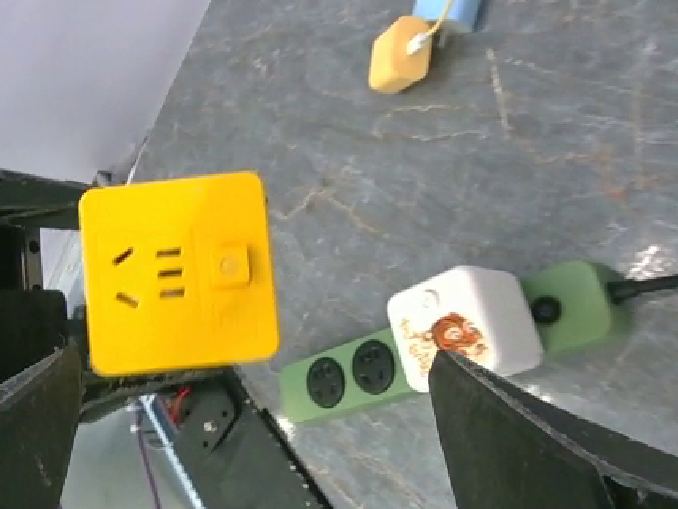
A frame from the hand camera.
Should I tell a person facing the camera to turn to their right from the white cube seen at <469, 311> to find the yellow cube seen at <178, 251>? yes
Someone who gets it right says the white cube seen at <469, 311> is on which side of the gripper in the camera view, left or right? right
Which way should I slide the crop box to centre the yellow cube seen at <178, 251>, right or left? left
